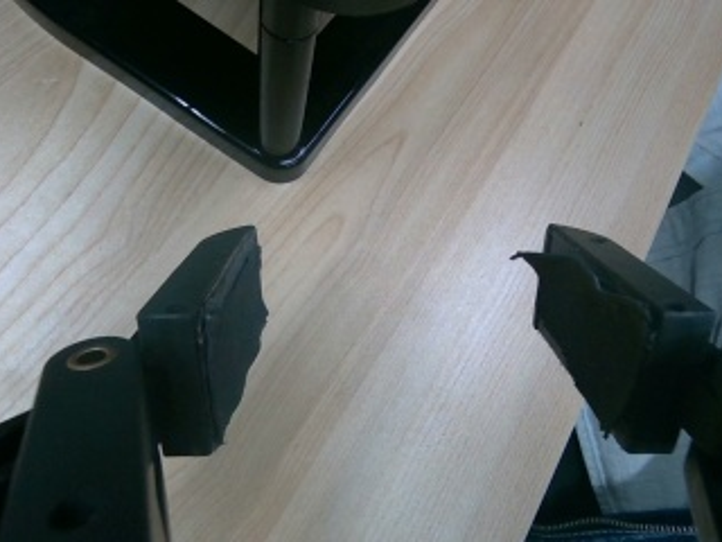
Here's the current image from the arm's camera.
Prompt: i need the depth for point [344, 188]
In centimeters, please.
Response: Roughly 20.4 cm.

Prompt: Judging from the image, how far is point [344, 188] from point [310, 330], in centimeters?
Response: Roughly 6.1 cm.

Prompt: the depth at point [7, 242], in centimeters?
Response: Roughly 17.3 cm.

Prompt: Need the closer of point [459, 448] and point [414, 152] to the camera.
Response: Point [459, 448].

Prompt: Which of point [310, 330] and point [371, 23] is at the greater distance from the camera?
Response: Point [371, 23].

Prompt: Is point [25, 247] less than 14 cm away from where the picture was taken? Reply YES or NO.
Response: NO.

